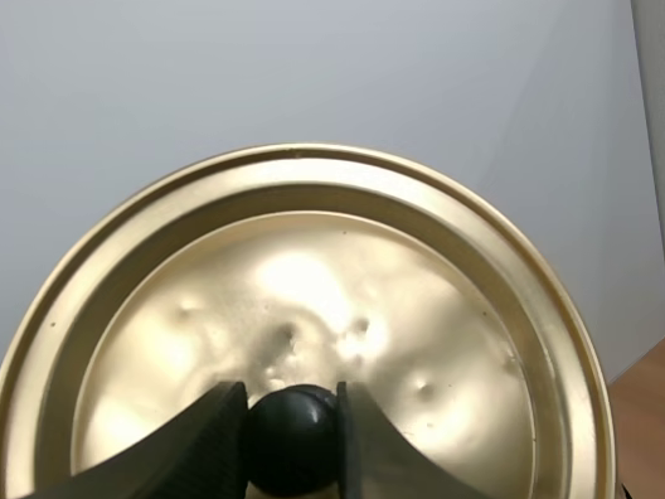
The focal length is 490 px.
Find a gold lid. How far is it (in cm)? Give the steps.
Pixel: (270, 267)
Edge pixels: (30, 309), (602, 380)
Apparent size = sqrt((602 - 30)**2 + (380 - 309)**2) = 576 px
True size ~ 16.1 cm
Distance from the camera = focal length * true size / apparent size = 490 * 16.1 / 576 = 13.7 cm
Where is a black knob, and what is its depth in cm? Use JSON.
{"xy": [290, 426], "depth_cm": 11.7}
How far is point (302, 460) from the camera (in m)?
0.12
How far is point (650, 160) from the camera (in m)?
0.69
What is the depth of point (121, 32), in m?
0.34
